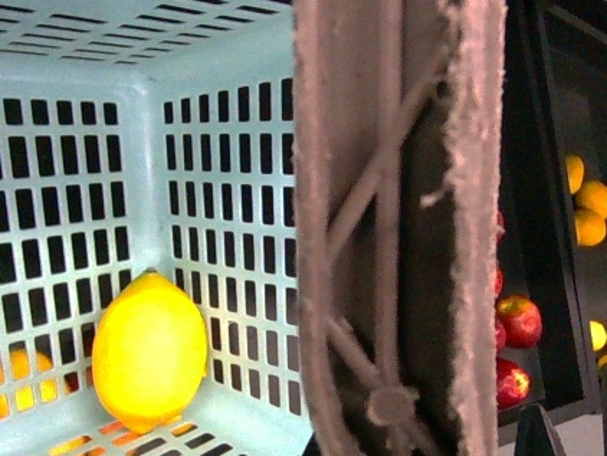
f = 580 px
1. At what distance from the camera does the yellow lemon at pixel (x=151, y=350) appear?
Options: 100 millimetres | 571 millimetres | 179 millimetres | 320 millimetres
320 millimetres
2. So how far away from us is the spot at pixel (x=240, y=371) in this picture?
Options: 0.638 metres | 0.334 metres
0.334 metres
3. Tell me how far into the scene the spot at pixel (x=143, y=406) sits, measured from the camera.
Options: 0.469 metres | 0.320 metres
0.320 metres
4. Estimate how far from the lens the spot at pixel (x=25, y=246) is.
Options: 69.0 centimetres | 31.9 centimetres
31.9 centimetres
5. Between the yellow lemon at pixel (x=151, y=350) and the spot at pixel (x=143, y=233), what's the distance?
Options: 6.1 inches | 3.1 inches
3.1 inches
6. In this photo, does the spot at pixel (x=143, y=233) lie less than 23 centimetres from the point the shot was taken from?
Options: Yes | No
No
